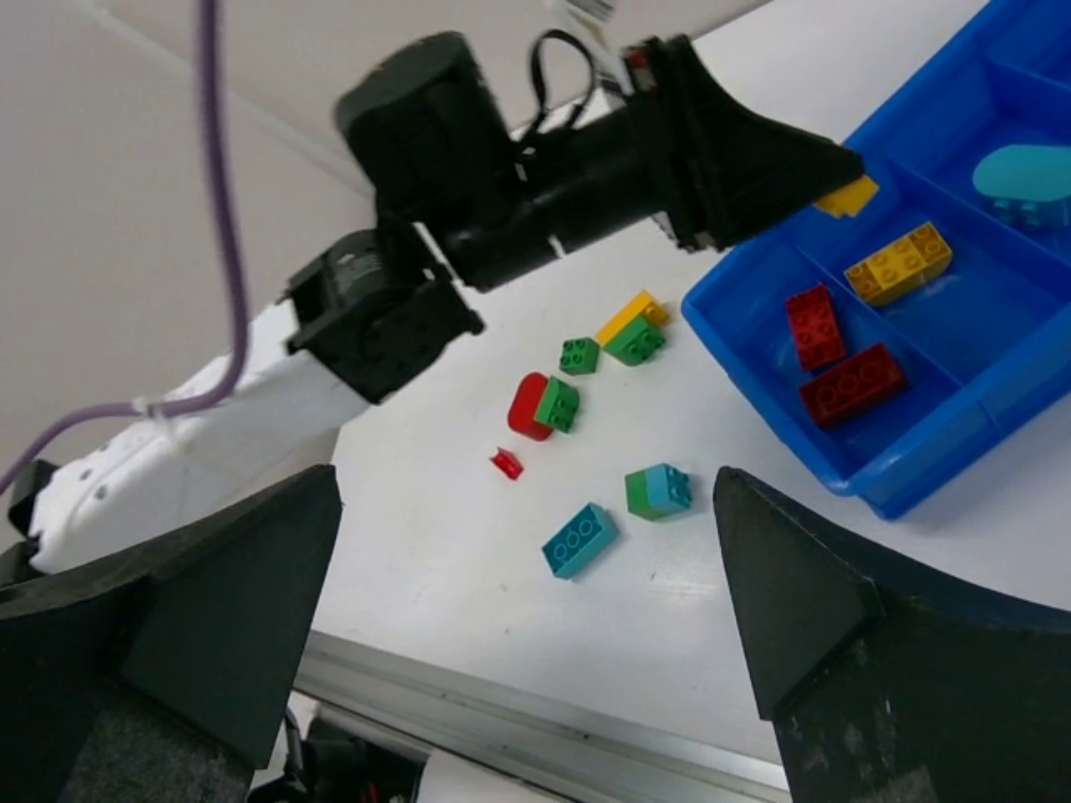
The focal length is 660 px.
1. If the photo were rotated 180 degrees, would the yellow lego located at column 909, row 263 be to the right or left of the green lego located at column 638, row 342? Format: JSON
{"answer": "left"}
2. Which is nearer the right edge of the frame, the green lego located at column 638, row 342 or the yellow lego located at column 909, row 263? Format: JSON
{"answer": "the yellow lego"}
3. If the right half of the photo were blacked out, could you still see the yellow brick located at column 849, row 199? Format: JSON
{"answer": "no"}
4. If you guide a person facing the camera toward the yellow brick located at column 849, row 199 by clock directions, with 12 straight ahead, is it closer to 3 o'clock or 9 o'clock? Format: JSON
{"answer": "9 o'clock"}
